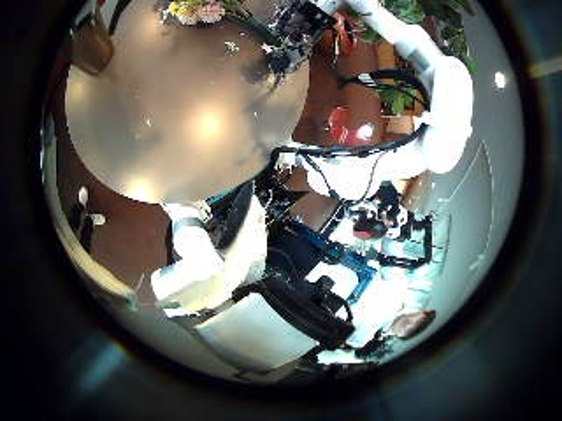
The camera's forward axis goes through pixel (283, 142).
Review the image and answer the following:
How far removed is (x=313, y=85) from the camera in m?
1.730

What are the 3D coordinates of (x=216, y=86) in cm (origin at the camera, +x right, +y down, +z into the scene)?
(-17.8, -15.0, 31.7)

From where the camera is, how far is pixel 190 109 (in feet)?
0.929

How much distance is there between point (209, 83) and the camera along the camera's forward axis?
11.92 inches

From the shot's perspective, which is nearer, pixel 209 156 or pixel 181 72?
pixel 181 72

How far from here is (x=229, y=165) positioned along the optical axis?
0.378 metres

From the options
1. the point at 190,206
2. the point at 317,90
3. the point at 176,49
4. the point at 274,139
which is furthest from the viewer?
the point at 317,90

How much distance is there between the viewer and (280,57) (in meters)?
0.351

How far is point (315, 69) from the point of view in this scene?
170.9 centimetres

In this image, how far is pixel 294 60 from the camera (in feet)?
1.187

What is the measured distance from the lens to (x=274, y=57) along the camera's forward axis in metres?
0.355

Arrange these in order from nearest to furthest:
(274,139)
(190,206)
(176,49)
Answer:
(176,49) → (190,206) → (274,139)

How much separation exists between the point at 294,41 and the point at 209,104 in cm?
31.5

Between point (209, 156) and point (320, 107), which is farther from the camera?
point (320, 107)

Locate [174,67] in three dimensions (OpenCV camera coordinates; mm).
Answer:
(-263, -182, 234)

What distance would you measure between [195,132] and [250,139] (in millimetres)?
164

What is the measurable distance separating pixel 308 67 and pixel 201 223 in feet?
2.271

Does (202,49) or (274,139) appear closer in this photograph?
(202,49)

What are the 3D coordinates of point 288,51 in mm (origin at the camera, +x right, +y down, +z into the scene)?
(17, -278, 356)

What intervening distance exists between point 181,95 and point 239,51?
20.9 centimetres

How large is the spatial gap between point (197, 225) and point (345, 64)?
3.090 meters

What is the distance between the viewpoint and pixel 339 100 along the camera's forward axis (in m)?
2.308

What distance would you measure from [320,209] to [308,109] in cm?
208.7
